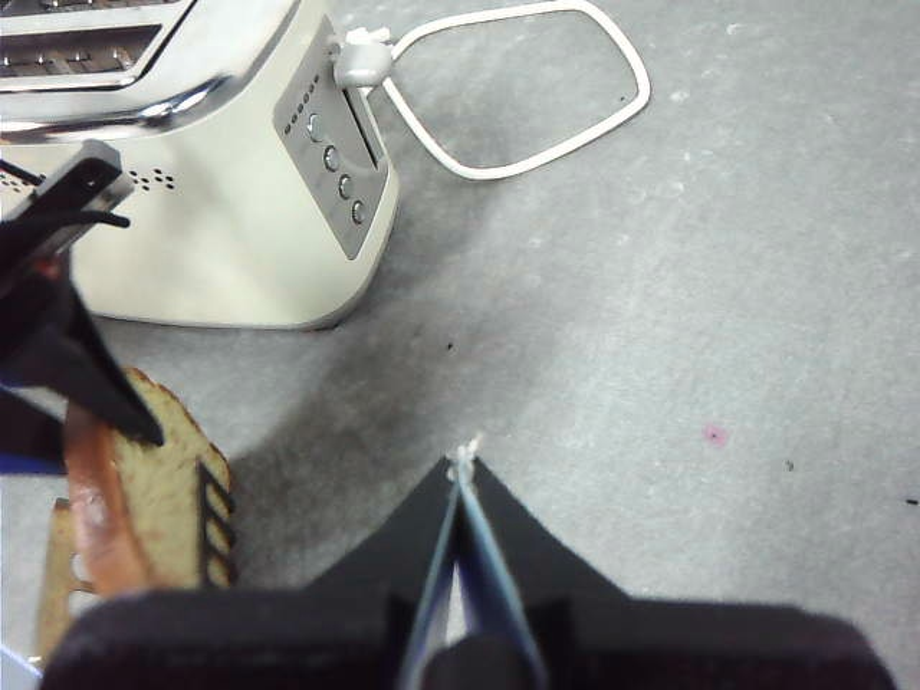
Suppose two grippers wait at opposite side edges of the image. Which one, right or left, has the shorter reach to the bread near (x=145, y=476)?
left

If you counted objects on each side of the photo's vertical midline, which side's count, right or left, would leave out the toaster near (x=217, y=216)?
right

